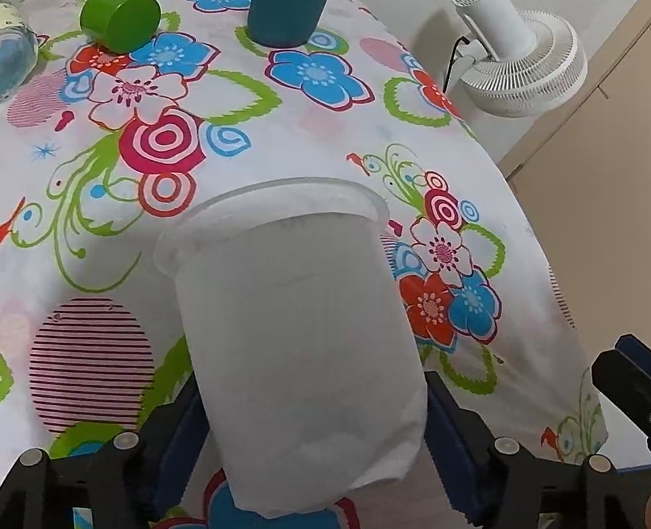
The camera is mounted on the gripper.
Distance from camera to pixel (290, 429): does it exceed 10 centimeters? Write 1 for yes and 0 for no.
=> 0
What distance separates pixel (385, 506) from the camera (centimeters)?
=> ~11.7 centimeters
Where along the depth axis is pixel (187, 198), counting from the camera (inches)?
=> ~6.1 inches
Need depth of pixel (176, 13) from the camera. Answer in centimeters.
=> ~23.7 centimeters
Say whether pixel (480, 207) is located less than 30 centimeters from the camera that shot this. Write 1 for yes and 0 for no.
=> 1
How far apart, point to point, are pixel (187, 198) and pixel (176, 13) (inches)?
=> ~9.0 inches
